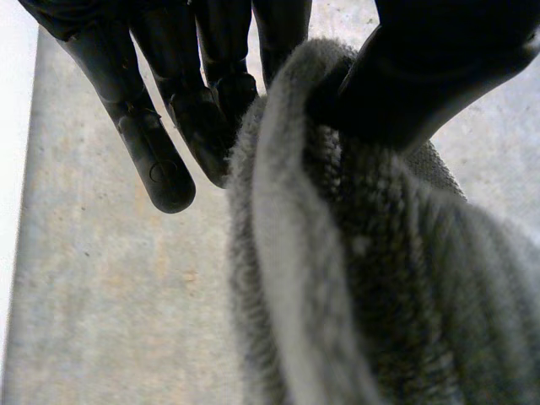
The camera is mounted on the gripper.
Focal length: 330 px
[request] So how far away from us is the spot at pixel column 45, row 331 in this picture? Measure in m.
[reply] 0.597 meters from the camera.
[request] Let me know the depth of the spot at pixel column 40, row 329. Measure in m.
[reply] About 0.597 meters.
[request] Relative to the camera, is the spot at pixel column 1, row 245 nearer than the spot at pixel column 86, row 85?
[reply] yes
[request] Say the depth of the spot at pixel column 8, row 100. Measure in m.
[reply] Estimated at 0.623 meters.
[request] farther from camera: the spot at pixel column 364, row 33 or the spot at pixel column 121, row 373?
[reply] The spot at pixel column 364, row 33 is further away.
